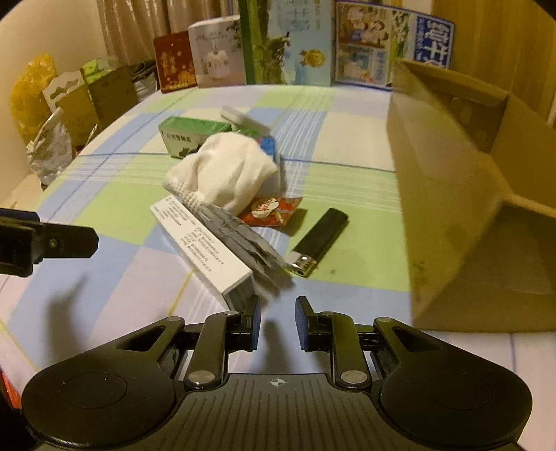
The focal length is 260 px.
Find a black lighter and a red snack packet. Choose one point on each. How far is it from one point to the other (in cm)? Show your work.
Black lighter: pixel (315, 243), depth: about 22.4 cm
Red snack packet: pixel (265, 212), depth: about 23.9 cm
Offset across the image: about 5.3 cm
Depth offset = 23.9 - 22.4 = 1.5 cm
Total distance = sqrt(offset across the image^2 + depth offset^2) = sqrt(5.3^2 + 1.5^2) = 5.5 cm
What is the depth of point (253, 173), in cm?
22.9
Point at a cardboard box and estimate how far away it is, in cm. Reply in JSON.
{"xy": [475, 157], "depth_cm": 9.6}
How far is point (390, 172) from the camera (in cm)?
30.1
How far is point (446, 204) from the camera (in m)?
0.134
